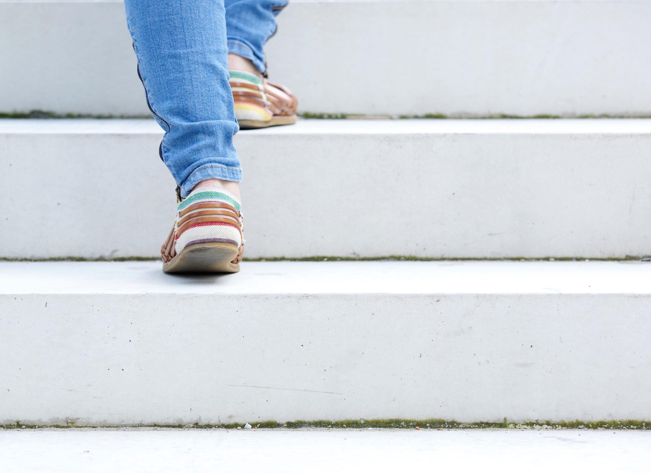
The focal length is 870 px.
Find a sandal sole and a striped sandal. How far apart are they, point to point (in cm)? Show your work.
Sandal sole: at (204, 259), depth ≈ 108.8 cm
Striped sandal: at (206, 234), depth ≈ 104.5 cm
Difference in the image plane ≈ 3.2 cm
Depth difference = 108.8 - 104.5 = 4.3 cm
Straight-line distance = √(difference in the image plane² + depth difference²) = √(3.2² + 4.3²) = 5.4 cm
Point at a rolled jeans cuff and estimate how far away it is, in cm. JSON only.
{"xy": [210, 175], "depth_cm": 106.3}
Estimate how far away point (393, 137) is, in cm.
127.5
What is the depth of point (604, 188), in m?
1.27
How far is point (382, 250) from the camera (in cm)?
127.8
